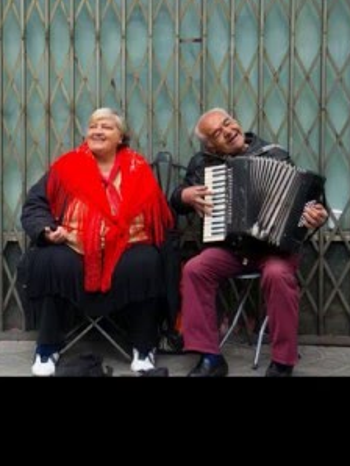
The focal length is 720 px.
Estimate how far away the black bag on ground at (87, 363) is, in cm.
443.8
